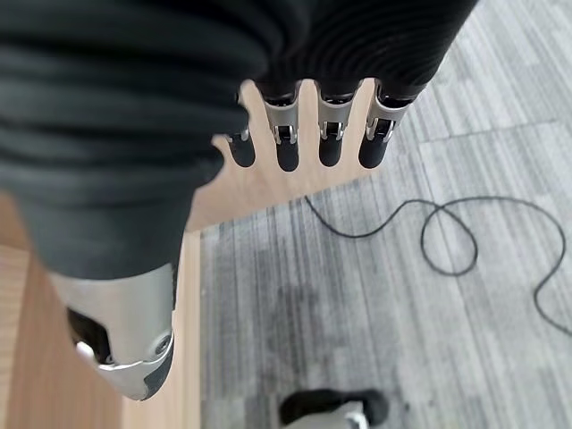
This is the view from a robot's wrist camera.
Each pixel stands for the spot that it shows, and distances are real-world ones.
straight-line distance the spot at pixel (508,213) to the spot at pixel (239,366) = 614 millimeters
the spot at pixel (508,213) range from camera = 558 millimeters
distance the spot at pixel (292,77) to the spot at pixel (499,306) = 615 millimeters
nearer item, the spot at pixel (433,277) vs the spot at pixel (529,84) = the spot at pixel (433,277)
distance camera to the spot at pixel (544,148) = 584 millimeters
